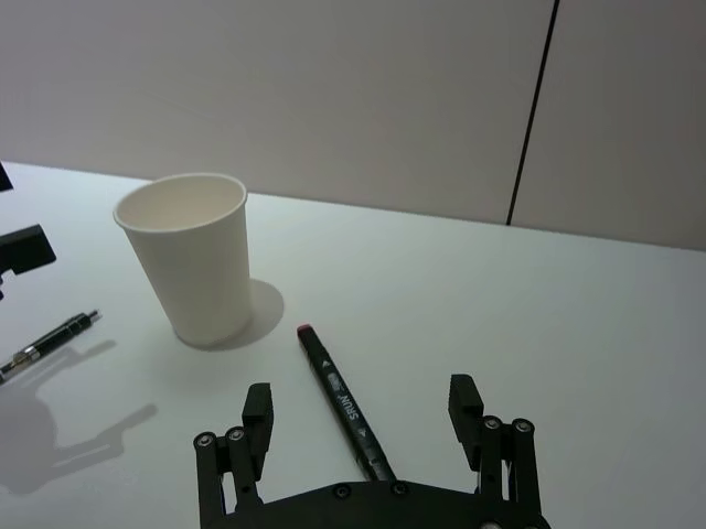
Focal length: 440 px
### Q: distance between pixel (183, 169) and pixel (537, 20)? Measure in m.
The real-world distance between pixel (183, 169) and pixel (537, 20) is approximately 0.431 m.

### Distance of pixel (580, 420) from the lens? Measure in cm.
Pixel (580, 420) appears at a camera distance of 30.5 cm.

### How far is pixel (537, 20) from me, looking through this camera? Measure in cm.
The depth of pixel (537, 20) is 37.1 cm.

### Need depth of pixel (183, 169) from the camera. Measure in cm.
Pixel (183, 169) sits 56.0 cm from the camera.

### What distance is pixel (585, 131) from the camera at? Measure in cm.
In camera coordinates, pixel (585, 131) has a depth of 41.3 cm.

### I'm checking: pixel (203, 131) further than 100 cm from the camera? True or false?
false

